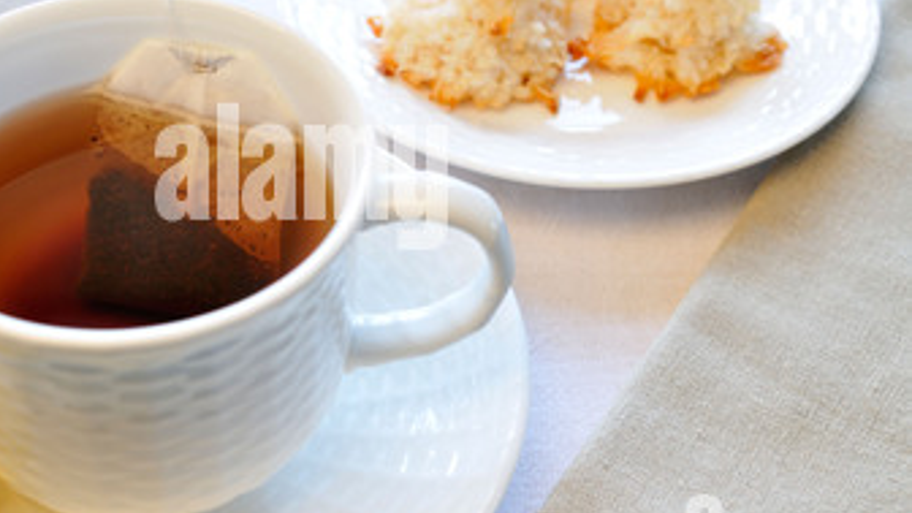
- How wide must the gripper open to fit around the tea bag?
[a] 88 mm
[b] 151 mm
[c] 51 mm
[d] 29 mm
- c
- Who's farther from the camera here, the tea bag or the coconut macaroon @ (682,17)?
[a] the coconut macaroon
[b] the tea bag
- a
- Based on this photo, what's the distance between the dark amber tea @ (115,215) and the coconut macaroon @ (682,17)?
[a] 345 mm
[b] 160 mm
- b
